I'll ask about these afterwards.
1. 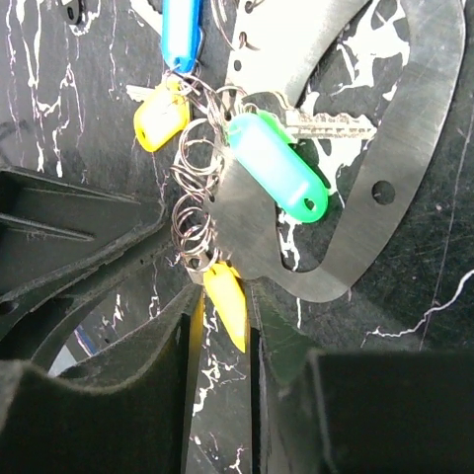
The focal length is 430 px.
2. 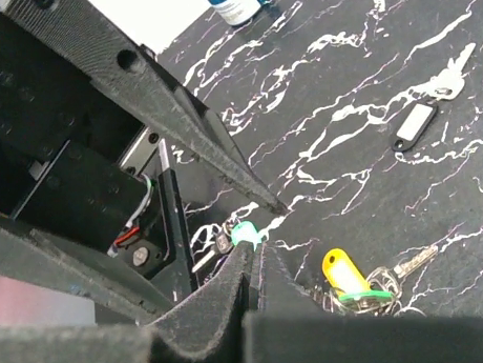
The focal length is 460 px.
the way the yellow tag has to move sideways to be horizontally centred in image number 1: right.
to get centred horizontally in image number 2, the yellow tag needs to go left.
